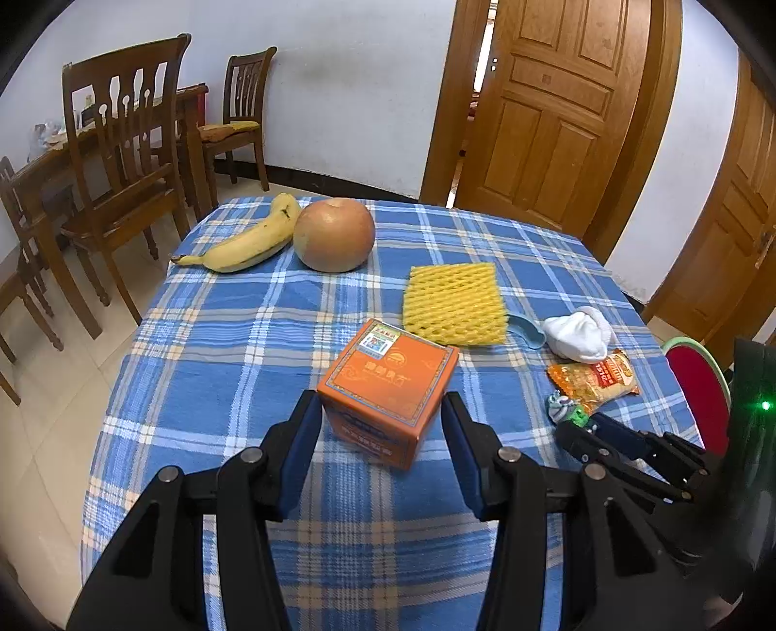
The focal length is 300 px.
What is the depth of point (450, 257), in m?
0.31
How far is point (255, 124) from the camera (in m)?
1.27
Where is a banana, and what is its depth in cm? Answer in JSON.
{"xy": [267, 237], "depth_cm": 24.7}
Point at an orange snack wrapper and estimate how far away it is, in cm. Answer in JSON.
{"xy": [594, 384], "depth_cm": 18.8}
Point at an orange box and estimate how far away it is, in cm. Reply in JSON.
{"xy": [381, 393], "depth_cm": 11.0}
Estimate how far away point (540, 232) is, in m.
0.41
